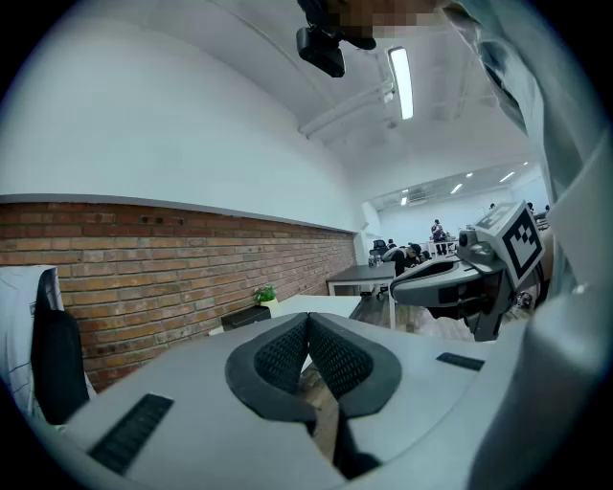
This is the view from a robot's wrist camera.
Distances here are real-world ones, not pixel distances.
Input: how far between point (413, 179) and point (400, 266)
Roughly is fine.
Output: about 194 centimeters
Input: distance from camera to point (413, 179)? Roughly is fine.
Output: about 263 centimeters
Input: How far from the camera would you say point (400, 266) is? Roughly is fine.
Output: about 241 centimeters
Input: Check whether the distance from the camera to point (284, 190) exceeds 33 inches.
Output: yes
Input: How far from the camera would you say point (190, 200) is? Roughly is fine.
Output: about 61 centimeters
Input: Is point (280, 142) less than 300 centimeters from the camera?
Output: yes
